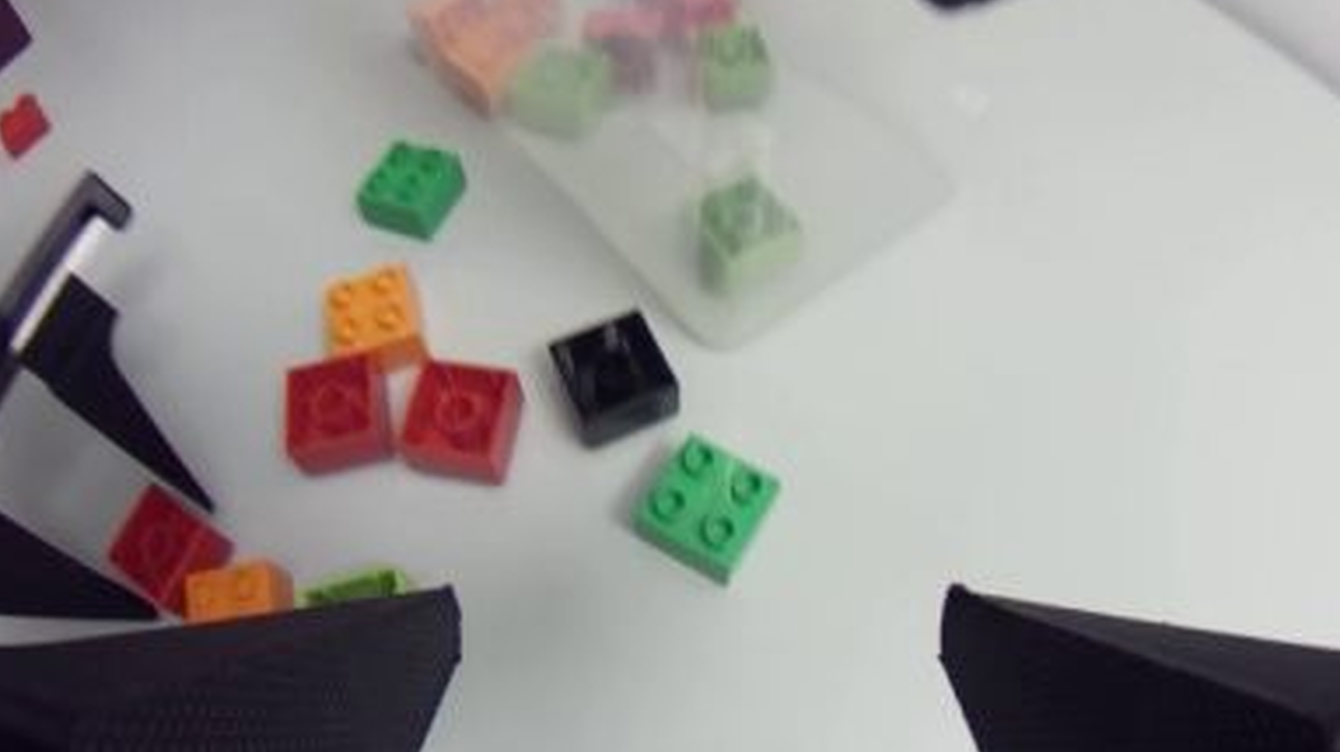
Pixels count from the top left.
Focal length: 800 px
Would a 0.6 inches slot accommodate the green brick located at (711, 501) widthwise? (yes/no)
No.

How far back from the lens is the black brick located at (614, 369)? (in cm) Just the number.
24.8

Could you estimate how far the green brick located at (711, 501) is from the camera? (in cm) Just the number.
22.7

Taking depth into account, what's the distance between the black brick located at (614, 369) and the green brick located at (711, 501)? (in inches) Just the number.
2.1

